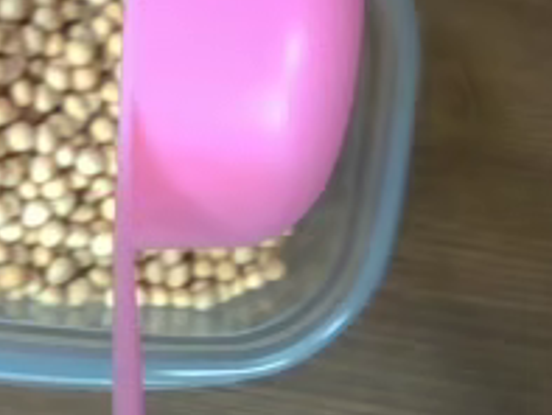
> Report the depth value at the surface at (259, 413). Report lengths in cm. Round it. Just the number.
29
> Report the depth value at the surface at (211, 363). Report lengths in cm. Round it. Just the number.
21
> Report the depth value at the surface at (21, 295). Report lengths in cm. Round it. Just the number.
21
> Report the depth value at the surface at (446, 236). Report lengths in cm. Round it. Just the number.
31
